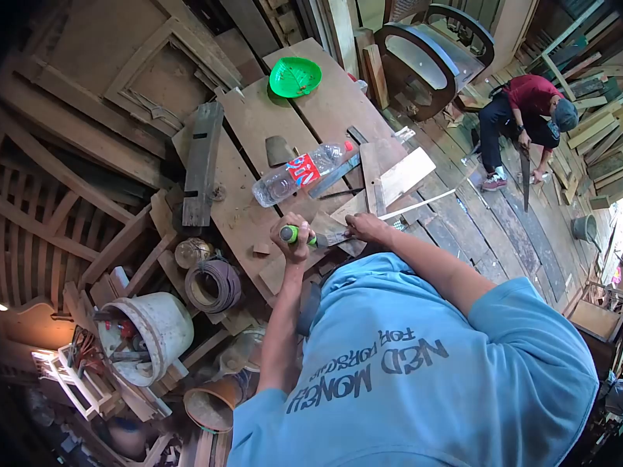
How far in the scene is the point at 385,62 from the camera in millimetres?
1114

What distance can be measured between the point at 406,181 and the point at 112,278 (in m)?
1.489

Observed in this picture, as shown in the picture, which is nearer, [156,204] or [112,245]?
[156,204]

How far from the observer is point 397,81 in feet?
4.152

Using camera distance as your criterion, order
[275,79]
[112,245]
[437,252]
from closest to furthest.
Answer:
[437,252]
[275,79]
[112,245]

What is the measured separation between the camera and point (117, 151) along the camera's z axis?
676mm

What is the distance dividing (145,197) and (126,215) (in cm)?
18.1

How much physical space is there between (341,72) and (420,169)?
17.78 inches

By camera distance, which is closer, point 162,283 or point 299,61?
point 299,61

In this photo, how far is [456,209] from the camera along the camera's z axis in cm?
133.8

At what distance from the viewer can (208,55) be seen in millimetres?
641

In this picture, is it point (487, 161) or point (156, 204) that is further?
point (487, 161)

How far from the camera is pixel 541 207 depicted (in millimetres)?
1230

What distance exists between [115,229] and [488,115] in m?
2.386

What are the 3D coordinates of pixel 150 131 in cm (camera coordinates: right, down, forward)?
(-62.5, -39.3, 71.1)

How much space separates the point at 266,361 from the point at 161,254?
0.679m

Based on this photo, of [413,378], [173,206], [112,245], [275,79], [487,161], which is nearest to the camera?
[413,378]

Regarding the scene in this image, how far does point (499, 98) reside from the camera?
1.192 m

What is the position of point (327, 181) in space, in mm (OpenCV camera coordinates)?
(48, -158, 717)

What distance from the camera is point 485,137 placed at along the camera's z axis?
1.205m

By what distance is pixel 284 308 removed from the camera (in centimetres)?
45.3

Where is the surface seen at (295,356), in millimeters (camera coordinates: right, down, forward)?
(-34, 240, 427)

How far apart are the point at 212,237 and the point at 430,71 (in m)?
1.346
